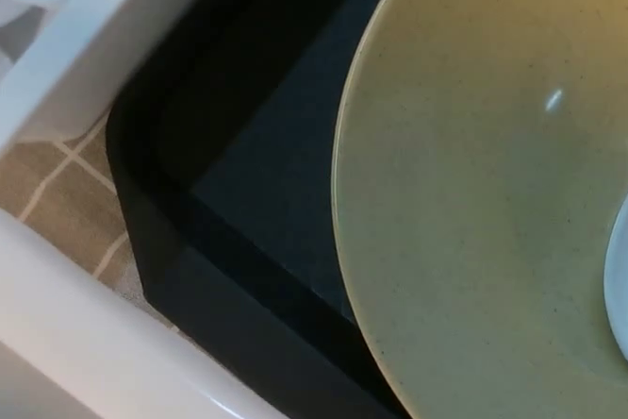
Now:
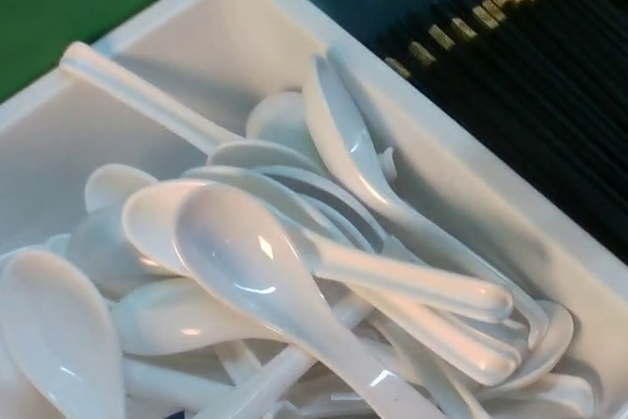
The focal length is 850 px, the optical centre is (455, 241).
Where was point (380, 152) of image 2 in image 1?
out of view
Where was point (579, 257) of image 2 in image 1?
out of view
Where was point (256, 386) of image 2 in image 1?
out of view
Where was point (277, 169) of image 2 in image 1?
out of view
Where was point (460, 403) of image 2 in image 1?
out of view
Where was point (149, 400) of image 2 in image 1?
out of view
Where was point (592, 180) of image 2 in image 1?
out of view
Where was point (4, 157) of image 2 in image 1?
out of view
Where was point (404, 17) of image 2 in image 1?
out of view
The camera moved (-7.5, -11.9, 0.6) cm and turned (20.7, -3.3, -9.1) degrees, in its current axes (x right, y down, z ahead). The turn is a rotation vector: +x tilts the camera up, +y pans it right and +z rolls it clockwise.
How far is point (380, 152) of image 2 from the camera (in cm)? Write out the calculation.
Same point in image 1: out of view, so can't triangulate
Estimated depth ~ 39.9 cm
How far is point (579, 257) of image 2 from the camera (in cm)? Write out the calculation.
Same point in image 1: out of view, so can't triangulate
Estimated depth ~ 33.1 cm
